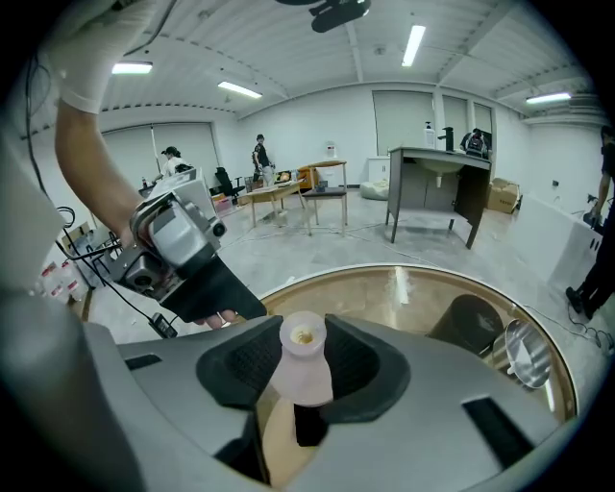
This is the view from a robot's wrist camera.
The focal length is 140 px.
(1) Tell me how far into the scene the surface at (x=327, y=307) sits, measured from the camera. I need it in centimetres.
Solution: 27cm
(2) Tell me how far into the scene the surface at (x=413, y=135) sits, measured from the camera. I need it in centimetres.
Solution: 261cm
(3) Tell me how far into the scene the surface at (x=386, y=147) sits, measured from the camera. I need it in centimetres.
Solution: 302cm
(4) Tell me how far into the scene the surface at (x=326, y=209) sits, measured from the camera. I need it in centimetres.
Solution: 229cm
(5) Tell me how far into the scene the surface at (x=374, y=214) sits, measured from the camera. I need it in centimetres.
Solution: 184cm
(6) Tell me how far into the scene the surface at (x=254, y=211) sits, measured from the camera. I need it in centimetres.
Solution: 191cm
